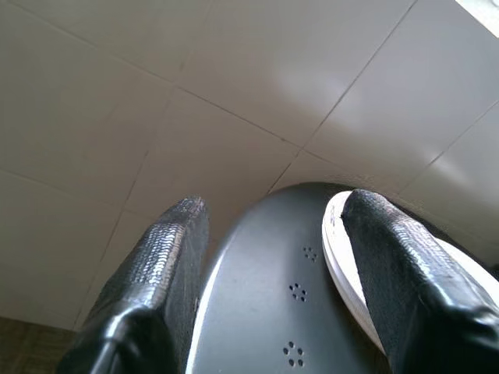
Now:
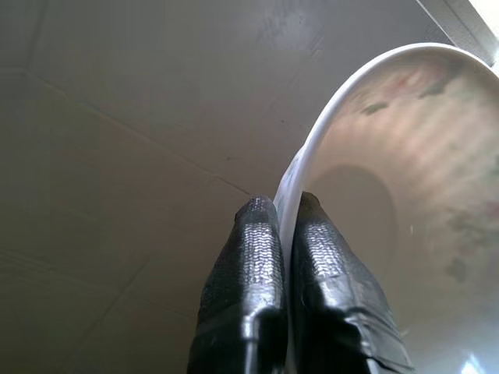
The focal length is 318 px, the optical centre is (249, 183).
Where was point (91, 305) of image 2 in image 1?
[93, 237]
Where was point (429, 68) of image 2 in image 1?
out of view
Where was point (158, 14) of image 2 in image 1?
out of view
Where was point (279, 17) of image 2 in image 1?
out of view
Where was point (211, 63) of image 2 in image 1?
out of view
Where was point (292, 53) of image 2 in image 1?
out of view
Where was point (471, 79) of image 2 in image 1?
out of view
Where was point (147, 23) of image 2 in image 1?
out of view
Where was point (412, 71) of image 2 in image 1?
out of view
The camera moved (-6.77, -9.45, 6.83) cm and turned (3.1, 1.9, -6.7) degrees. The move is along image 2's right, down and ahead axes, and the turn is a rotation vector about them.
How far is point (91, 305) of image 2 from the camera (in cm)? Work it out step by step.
Same point in image 1: (93, 237)
Lens distortion: small
With the camera's turn undone = (93, 237) rotated by (-3.1, -1.9, 6.7) degrees = (72, 236)
Disparity in y = 236 - 305 = -69 px
Pixels from centre = 236 - 183 = 53 px
Depth = (focal length * move down - pixels from centre * move ahead) / disparity = (318 * (-9.45) - 53 * 6.83) / (-69) = (-3005.1 - 361.99) / (-69) = -3367.09 / (-69) = 48.8 cm
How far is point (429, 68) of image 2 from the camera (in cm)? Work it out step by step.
Same point in image 1: out of view, so can't triangulate
Depth ≈ 10.5 cm
